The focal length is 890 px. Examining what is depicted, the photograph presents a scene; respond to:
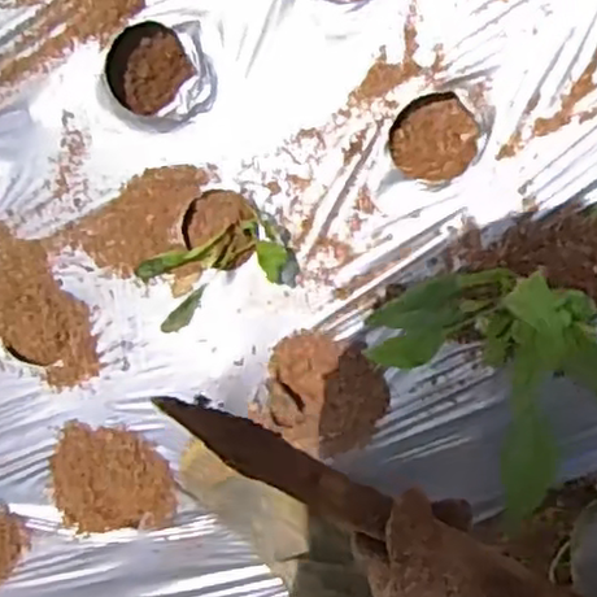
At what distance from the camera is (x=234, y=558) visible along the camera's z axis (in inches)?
37.21

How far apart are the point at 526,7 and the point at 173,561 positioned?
64.4 centimetres

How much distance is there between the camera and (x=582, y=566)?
993 millimetres

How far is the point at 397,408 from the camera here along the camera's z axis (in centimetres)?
84.1

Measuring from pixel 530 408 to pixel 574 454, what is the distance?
289 mm

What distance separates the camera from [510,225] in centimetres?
78.2

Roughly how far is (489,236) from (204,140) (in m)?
0.274

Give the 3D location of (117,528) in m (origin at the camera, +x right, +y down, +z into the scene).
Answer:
(-0.189, 0.244, 0.923)

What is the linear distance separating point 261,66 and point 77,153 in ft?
0.638

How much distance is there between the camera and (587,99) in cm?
75.5

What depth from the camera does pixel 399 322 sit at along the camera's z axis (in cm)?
81.6

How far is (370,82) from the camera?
785 millimetres

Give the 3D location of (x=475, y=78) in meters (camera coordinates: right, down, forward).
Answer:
(0.154, -0.187, 0.778)

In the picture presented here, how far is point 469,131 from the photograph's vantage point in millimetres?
804

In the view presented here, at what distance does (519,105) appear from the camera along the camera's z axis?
0.770 meters

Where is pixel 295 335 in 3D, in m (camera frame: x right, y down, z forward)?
(-0.002, 0.037, 0.840)
